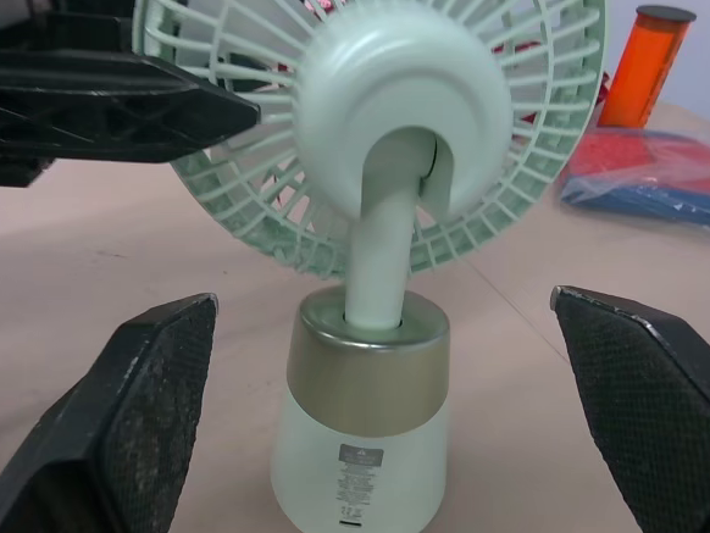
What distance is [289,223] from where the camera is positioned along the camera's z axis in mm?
160

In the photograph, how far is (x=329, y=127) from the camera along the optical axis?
0.101 metres

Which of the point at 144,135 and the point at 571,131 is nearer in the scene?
the point at 144,135

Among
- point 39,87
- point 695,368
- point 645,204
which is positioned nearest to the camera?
point 695,368

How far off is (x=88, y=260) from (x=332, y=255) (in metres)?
0.242

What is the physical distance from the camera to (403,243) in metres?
0.144

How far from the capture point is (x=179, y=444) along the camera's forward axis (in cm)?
7.6

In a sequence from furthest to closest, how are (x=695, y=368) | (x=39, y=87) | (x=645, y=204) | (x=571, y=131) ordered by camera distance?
(x=645, y=204)
(x=571, y=131)
(x=39, y=87)
(x=695, y=368)

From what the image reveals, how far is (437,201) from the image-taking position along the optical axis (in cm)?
12.1

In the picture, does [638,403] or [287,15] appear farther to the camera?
[287,15]

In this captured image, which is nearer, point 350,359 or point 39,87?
point 39,87

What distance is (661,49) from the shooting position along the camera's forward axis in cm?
41.9

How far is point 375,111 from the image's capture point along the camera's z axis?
0.100 meters

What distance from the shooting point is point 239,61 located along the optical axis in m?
0.125

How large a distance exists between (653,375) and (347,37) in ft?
0.273

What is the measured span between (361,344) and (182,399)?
3.18 inches

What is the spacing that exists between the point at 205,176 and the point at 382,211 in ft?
0.180

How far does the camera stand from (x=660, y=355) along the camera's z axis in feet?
0.221

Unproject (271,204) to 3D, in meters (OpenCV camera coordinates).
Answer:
(-0.027, -0.020, 0.155)

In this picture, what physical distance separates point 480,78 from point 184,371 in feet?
0.270

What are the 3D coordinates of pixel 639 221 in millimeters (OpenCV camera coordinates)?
(230, -37, 385)

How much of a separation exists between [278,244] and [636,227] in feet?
1.077

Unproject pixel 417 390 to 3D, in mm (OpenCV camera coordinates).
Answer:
(21, 42, 160)
